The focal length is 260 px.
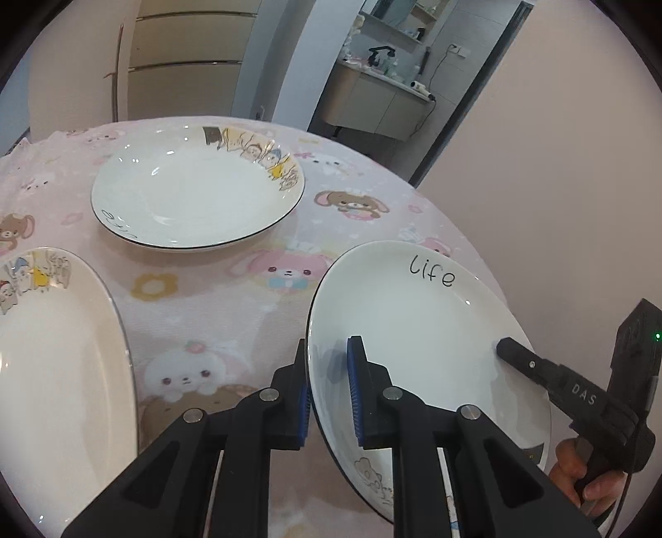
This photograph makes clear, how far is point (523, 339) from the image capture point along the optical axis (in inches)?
6.71

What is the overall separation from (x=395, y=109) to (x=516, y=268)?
1468 mm

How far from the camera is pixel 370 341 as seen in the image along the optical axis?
0.150 meters

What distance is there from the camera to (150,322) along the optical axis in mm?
129

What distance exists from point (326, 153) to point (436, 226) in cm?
19.3

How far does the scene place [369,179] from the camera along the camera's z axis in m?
0.338

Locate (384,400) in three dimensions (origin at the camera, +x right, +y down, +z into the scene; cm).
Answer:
(1.8, 3.9, 7.5)

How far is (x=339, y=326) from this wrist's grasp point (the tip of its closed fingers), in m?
0.014

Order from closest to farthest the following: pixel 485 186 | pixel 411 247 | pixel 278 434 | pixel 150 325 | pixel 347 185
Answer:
pixel 278 434 → pixel 150 325 → pixel 411 247 → pixel 347 185 → pixel 485 186

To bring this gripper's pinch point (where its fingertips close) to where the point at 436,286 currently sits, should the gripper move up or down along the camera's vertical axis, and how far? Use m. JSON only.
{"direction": "up", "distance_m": 0.029}

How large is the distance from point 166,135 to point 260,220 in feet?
0.541

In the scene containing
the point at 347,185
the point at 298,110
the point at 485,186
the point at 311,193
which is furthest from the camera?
the point at 298,110

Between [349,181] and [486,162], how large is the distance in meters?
0.296

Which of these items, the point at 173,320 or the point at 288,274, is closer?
the point at 173,320

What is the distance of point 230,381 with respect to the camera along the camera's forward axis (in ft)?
0.427

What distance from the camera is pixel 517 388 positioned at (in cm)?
15.1

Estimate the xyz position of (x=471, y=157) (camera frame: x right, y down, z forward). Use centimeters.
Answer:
(27.8, -24.1, 40.5)

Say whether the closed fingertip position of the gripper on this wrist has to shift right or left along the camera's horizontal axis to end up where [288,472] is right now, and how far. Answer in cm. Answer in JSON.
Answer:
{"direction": "left", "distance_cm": 2.3}

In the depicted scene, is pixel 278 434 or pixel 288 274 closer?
pixel 278 434

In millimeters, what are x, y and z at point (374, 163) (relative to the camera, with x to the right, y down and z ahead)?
(73, -192, 384)

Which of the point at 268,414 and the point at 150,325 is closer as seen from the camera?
the point at 268,414

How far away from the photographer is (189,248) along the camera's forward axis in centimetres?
14.3

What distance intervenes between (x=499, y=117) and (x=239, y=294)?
20.20 inches

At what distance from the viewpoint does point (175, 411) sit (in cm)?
10.7

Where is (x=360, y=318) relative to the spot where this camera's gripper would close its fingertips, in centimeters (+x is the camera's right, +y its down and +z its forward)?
(1.9, -1.1, 2.2)

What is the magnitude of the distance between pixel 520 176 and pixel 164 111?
1.263 metres

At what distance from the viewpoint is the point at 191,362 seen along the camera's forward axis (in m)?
0.127
